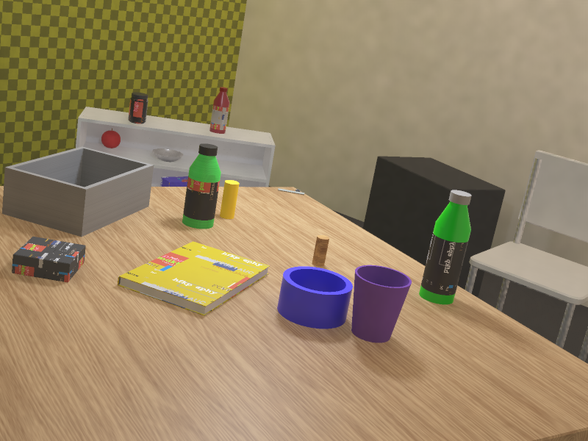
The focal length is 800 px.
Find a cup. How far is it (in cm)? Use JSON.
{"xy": [378, 301], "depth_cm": 99.7}
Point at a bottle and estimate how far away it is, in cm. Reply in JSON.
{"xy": [202, 189], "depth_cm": 130.4}
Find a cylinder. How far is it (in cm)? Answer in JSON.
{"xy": [320, 251], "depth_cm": 124.3}
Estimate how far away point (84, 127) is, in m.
3.141
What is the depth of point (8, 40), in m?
3.938
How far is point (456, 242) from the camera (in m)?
1.157
